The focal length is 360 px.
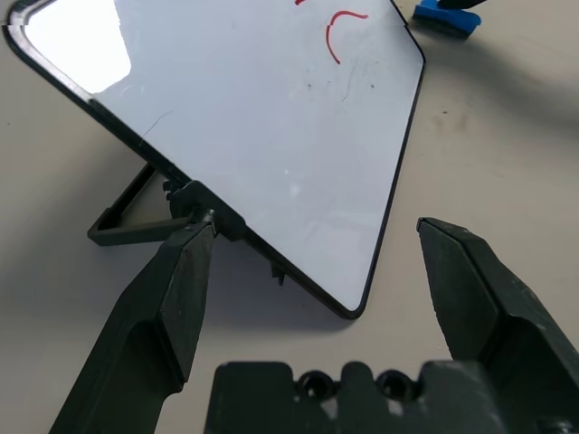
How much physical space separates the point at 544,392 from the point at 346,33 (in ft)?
0.86

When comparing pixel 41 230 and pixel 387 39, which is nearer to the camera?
pixel 41 230

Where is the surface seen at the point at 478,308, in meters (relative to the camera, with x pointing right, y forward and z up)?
(0.044, 0.083, -0.021)

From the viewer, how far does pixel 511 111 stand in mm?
330

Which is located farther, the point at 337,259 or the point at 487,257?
the point at 337,259

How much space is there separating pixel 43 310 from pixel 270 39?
0.639 feet

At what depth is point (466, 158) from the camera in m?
0.29

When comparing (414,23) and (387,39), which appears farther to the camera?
(414,23)

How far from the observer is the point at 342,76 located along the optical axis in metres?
0.25

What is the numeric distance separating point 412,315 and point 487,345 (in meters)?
0.14

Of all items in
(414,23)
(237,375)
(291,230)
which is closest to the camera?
(237,375)

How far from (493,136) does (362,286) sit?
0.20 meters

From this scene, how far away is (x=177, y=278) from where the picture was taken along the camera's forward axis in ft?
0.29

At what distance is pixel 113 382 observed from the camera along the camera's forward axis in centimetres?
6.4

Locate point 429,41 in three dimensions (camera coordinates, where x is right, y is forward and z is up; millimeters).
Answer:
(151, 391, 194)

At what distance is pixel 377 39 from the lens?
0.30 m

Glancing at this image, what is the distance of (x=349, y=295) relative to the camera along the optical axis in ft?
0.67

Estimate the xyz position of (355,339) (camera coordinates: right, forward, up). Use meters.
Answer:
(0.036, 0.198, -0.067)

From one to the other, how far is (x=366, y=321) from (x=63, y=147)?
235mm

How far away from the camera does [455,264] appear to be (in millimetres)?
96

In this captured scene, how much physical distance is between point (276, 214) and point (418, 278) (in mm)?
106

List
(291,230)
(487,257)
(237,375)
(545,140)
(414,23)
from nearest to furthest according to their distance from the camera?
(237,375) < (487,257) < (291,230) < (545,140) < (414,23)

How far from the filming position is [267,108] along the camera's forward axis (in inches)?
7.48
